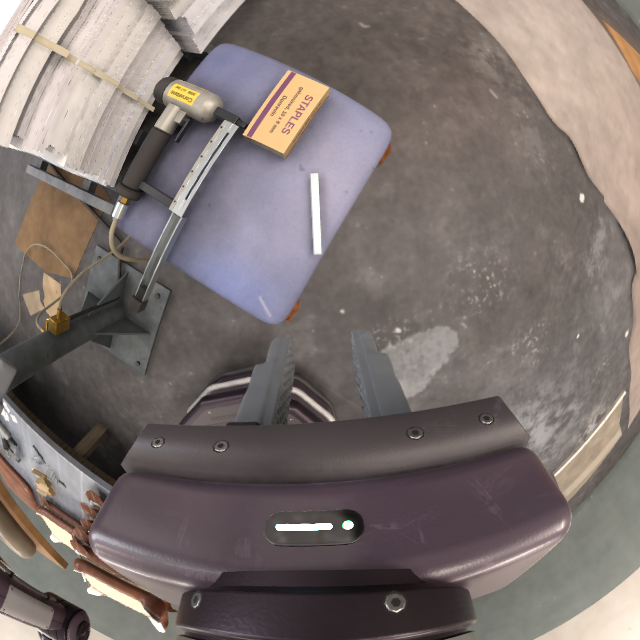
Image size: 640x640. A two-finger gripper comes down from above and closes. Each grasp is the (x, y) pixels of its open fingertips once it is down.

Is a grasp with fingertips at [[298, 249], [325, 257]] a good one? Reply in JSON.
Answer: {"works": false, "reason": "off_balance"}

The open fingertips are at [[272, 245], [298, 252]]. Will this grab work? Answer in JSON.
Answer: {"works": false, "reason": "misses"}

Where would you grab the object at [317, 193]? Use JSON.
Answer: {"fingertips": [[304, 213], [328, 212]]}

